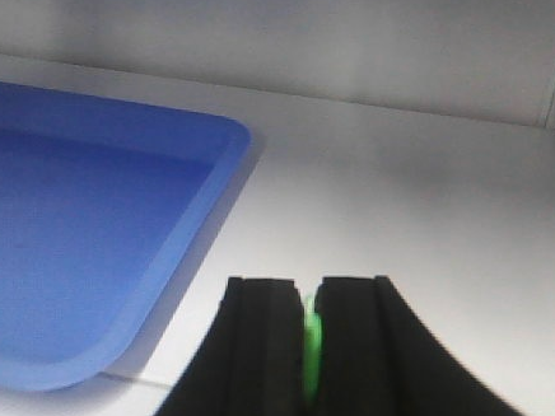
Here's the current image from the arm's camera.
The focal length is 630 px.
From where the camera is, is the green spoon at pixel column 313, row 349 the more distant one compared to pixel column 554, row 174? no
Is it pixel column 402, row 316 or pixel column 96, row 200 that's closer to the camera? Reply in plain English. Checking pixel column 402, row 316 against pixel column 96, row 200, the one with less depth is pixel column 402, row 316.
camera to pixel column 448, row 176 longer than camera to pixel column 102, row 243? yes
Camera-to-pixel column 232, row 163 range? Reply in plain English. From the viewpoint of this photo, pixel column 232, row 163 is 16.5 inches away.
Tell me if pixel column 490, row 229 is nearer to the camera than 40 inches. yes
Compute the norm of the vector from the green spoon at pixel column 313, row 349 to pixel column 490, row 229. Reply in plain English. The distance from the green spoon at pixel column 313, row 349 to pixel column 490, row 229 is 13.7 inches.
